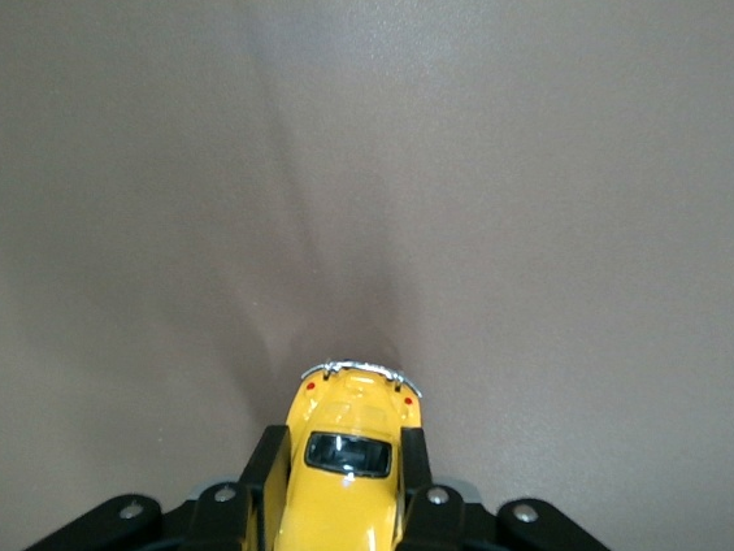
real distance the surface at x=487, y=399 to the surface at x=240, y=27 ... 15.6 cm
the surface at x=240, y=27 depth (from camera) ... 17.1 cm
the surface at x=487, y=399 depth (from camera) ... 18.1 cm
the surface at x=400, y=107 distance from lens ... 17.3 cm
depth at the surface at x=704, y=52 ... 17.2 cm
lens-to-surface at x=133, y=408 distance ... 18.1 cm
